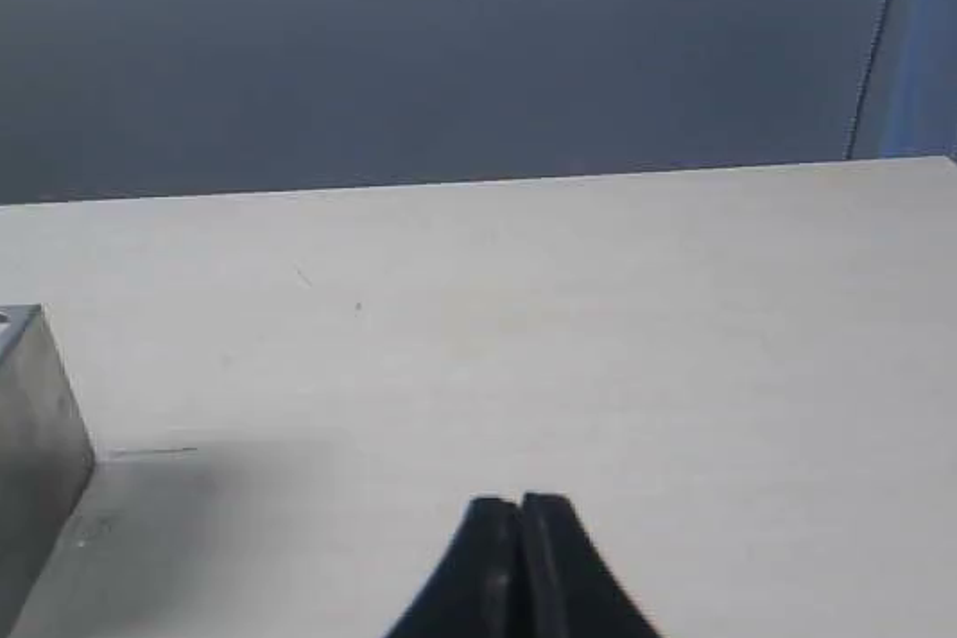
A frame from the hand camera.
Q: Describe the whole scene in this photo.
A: A pale, mostly bare flat surface fills most of the view, with a few small dark marks on it. Part of a grey metallic-looking object stands at the left edge, and dark gripper fingers reach in from the bottom. Behind the surface is a plain blue-grey background.
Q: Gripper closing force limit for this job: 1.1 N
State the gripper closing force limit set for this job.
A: 1.1 N
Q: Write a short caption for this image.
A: A dark gripper points toward a nearly empty pale surface.
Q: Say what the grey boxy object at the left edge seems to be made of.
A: It seems to be made of metal.
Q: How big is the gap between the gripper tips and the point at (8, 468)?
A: Around 29.3 cm to the point at (8, 468).
